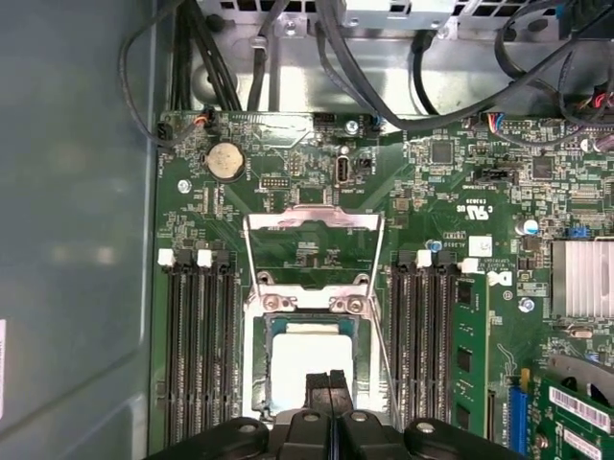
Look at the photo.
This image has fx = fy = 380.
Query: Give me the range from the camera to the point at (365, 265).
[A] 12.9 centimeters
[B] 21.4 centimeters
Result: B
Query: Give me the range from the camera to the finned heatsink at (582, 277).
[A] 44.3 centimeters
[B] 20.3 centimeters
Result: B
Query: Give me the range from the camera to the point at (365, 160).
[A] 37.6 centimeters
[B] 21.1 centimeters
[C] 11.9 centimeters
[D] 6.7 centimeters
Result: B
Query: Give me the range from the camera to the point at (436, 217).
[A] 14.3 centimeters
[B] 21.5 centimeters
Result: B
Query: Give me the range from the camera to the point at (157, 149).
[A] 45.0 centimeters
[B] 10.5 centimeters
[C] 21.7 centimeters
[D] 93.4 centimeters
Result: C
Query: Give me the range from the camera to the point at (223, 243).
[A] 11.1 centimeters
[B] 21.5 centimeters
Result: B
